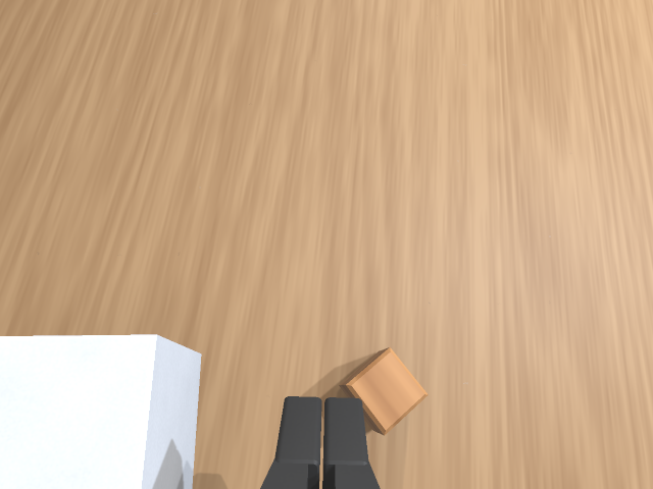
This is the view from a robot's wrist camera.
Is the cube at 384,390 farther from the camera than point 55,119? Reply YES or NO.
NO

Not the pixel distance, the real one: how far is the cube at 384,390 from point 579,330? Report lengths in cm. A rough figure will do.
~10 centimetres

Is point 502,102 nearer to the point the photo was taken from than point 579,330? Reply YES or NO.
NO

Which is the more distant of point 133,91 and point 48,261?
Point 133,91

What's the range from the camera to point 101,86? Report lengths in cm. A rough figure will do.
~20 centimetres

